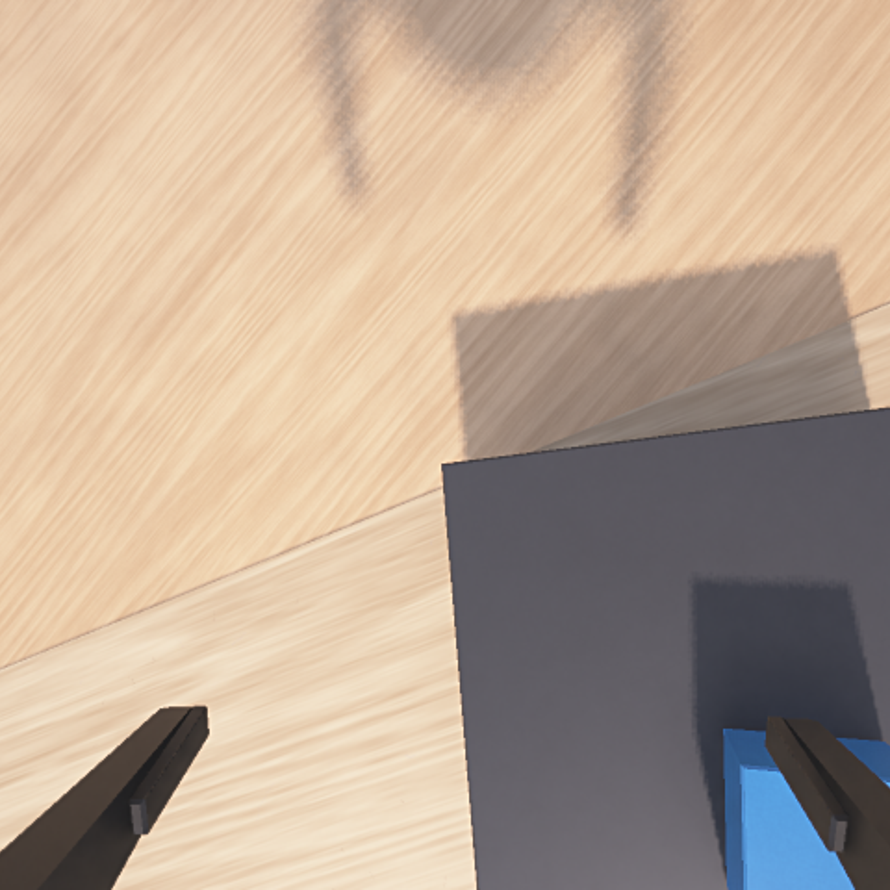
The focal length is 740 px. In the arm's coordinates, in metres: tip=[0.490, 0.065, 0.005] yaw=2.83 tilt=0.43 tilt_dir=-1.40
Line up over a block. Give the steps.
Block: pixel (779, 826)
Spot straight below the gripper: (550, 658)
Error right in the image ≈ 0.048 m
Error up in the image ≈ -0.025 m
Image right, in the arm's axes = (cos(yaw), sin(yaw)) = (cos(2.83), sin(2.83)) = (-0.952, 0.307)
Image up, in the arm's axes = (-sin(yaw), cos(yaw)) = (-0.307, -0.952)
Move = error right × image right + error up × image up = 0.048 × (-0.952, 0.307) + (-0.025) × (-0.307, -0.952) = (-0.038, 0.039) m
New position = tip + move = (0.490, 0.065) + (-0.038, 0.039) = (0.452, 0.104) m
Distance to move = √((-0.038)² + 0.039²) = 0.054 m
Already lined up (within 0.02 m)? 0.054 ≥ 0.02, so no
